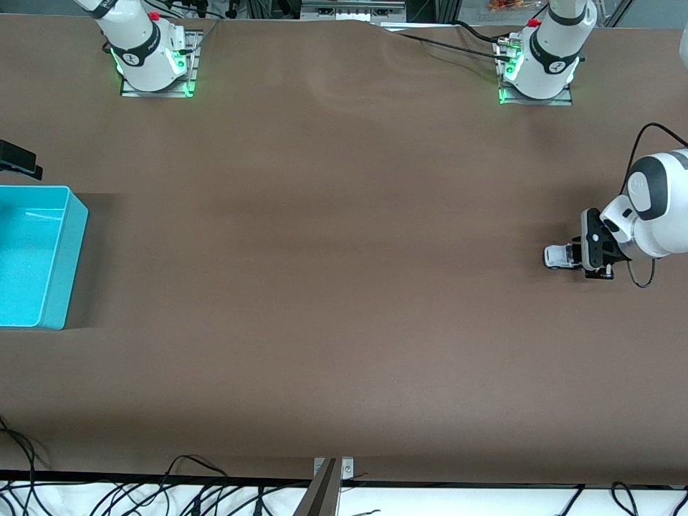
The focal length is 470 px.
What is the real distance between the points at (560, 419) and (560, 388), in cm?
6.3
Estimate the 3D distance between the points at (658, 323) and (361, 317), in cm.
67.3
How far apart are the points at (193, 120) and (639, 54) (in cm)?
123.4
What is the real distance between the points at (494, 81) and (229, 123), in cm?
71.8
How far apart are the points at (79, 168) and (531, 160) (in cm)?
114.6
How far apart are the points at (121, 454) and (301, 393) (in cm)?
38.8
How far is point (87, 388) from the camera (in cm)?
100.5
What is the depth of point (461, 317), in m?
1.058
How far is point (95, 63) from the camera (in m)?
1.277
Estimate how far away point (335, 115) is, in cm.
121.3
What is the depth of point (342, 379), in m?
1.018
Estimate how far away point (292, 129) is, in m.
1.218
